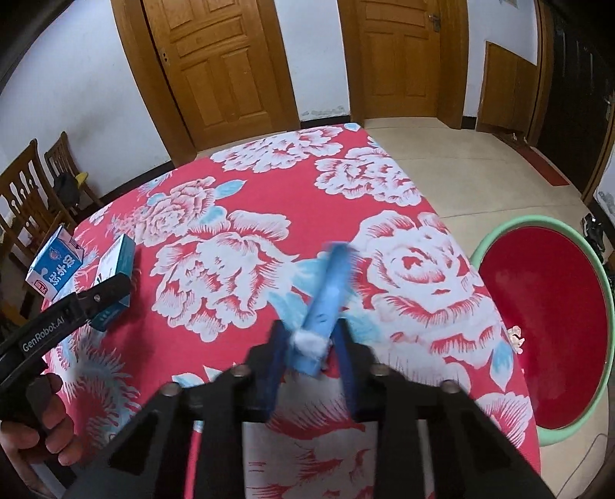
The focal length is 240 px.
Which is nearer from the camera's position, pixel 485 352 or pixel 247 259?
pixel 485 352

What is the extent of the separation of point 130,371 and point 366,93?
1.984 meters

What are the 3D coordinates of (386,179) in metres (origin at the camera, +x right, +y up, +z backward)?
(0.075, 0.084, -0.208)

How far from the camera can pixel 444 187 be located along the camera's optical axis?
1010 millimetres

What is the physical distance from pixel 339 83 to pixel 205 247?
5.138 ft

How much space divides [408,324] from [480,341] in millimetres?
50

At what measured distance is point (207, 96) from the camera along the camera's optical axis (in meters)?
1.303

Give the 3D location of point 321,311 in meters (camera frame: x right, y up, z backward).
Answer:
(0.007, -0.025, -0.128)

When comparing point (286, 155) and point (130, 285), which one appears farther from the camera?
point (286, 155)

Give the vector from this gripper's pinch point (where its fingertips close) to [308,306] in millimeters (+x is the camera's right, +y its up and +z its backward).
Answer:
(-1, 12, -14)

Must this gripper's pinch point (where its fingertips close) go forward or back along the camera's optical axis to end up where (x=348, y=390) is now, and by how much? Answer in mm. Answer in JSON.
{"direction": "back", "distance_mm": 53}

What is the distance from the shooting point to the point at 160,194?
10.76 inches

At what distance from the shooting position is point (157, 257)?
0.195 metres

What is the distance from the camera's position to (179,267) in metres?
0.182

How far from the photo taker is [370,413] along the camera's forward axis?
66 mm

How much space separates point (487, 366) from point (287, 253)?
0.510 ft

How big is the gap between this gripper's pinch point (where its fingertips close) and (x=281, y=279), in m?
0.045

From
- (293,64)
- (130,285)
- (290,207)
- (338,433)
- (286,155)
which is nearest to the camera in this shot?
(338,433)

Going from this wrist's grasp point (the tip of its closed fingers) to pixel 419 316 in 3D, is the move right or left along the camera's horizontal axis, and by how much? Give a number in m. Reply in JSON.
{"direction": "right", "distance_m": 0.065}

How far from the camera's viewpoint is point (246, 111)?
57.02 inches

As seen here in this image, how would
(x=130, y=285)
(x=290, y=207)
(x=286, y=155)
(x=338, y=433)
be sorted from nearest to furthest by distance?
1. (x=338, y=433)
2. (x=130, y=285)
3. (x=290, y=207)
4. (x=286, y=155)

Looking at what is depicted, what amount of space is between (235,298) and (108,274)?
0.429 ft

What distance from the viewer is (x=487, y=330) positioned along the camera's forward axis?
0.111m

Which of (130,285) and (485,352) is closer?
(485,352)

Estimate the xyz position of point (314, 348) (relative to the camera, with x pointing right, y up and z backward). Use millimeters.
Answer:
(3, -41, -114)

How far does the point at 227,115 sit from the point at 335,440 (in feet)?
6.414

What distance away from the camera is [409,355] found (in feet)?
0.378
